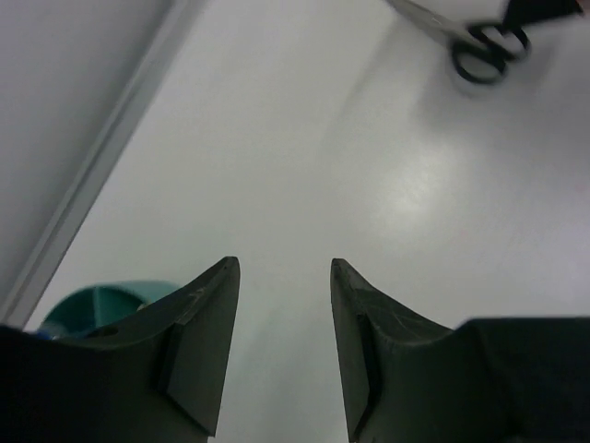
(1) Q: how far are the fingertips from the scissors? Answer in a sentence.
Solution: It's 32.9 cm.
(2) Should the end effector go left or right so it's aligned with the teal organiser cup? Tell me briefly.
Solution: Should be left.
(3) I need the approach-axis distance from the fingertips to the teal organiser cup. Tell me briefly.
Solution: Estimated 5.5 cm.
